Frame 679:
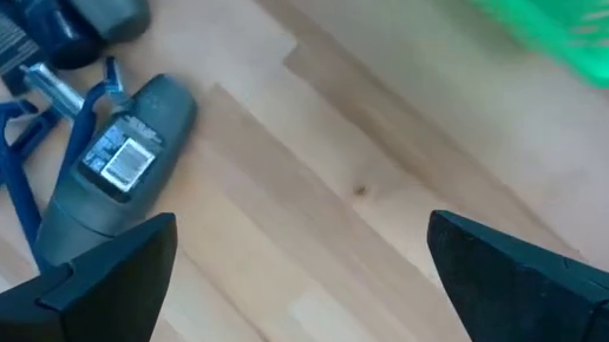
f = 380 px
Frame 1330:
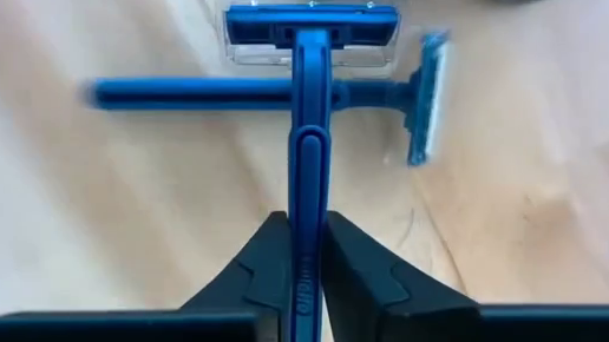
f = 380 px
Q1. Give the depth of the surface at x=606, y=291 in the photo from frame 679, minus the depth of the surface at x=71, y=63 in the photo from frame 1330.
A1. -0.059 m

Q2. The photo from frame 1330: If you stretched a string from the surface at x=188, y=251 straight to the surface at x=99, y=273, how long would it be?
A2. 0.036 m

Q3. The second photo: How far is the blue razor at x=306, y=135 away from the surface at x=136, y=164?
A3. 0.073 m

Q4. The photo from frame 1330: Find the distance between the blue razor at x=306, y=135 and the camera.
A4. 0.091 m

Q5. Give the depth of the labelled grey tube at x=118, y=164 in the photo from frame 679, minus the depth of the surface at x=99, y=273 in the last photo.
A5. 0.040 m

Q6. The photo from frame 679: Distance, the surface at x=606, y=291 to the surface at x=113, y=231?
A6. 0.189 m

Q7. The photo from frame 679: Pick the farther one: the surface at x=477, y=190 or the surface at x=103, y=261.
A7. the surface at x=477, y=190

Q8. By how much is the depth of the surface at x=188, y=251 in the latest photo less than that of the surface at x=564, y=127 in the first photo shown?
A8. 0.040 m

